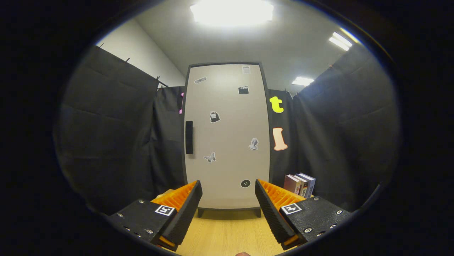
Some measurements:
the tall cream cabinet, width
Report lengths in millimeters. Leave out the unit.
346

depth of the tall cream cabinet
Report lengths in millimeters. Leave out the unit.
462

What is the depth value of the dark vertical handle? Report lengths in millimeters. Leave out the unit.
452

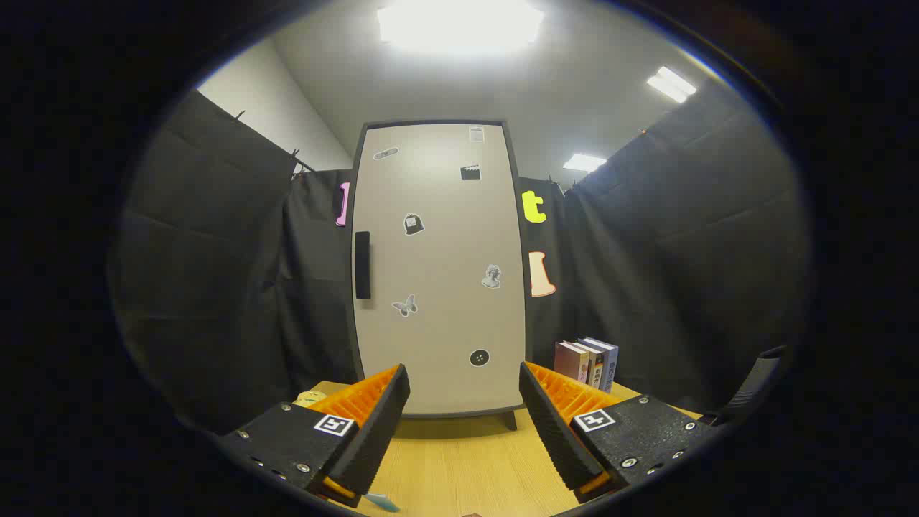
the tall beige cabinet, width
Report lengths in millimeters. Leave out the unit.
311

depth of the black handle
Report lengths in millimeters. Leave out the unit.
384

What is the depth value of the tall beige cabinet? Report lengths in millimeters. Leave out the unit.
406

